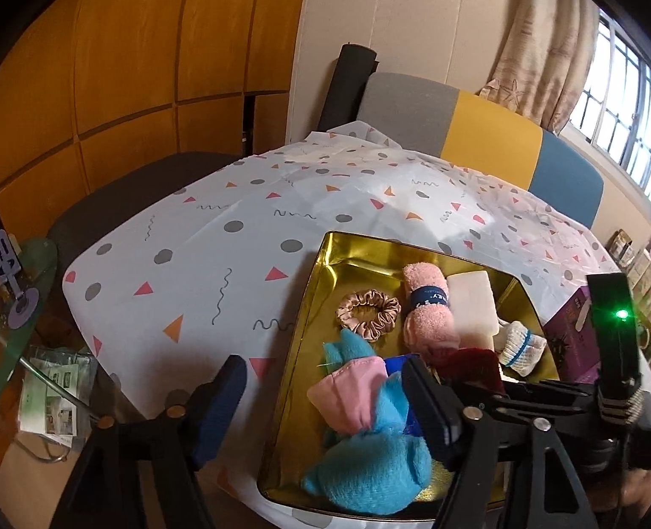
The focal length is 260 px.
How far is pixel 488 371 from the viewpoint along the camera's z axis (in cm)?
16.3

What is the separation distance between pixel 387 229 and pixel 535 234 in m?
0.552

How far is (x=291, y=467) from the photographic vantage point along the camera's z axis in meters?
0.151

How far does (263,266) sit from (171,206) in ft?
0.881

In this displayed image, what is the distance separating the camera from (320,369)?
0.223 metres

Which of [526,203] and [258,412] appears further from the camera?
[526,203]

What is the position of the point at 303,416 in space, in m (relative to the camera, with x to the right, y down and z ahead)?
(-0.018, 0.123, 0.186)

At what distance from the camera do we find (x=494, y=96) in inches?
32.10

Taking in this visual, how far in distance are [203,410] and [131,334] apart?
0.227 meters

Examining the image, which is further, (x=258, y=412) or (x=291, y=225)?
(x=291, y=225)

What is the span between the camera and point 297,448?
164 millimetres

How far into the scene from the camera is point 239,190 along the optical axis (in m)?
0.492

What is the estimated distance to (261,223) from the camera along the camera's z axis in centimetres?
40.1

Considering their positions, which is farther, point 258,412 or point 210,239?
point 210,239

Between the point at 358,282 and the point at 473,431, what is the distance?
263 mm

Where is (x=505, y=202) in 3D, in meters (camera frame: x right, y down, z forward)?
(0.618, -0.230, 0.728)

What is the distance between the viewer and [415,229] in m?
0.418

